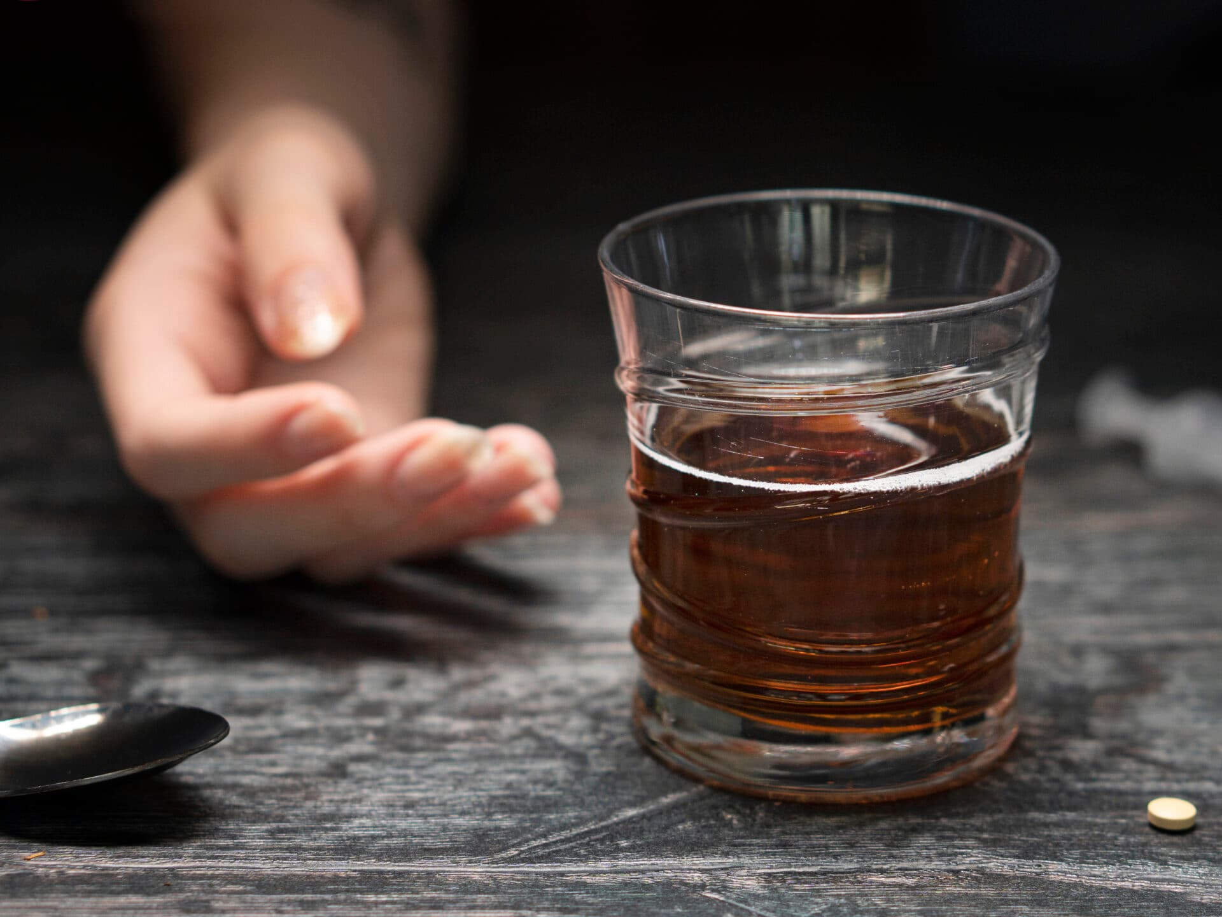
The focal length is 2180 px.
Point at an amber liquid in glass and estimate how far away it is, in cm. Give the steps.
Location: (831, 567)
Opposite edges: (632, 553), (1020, 576)
Apparent size = sqrt((1020 - 632)**2 + (576 - 553)**2) = 389 px
Real size ~ 6.6 cm
Depth = focal length * real size / apparent size = 2180 * 6.6 / 389 = 37.0 cm
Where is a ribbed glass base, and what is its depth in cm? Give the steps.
Location: (816, 751)
Opposite edges: (641, 741), (996, 761)
Apparent size = sqrt((996 - 641)**2 + (761 - 741)**2) = 356 px
Real size ~ 6.2 cm
Depth = focal length * real size / apparent size = 2180 * 6.2 / 356 = 38.0 cm
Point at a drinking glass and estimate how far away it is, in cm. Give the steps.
Location: (825, 483)
Opposite edges: (825, 190), (825, 796)
Apparent size = 796 - 190 = 606 px
Real size ~ 10.5 cm
Depth = focal length * real size / apparent size = 2180 * 10.5 / 606 = 37.8 cm
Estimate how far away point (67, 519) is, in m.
0.49
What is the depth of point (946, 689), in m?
0.38
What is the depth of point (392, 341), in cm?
52.4
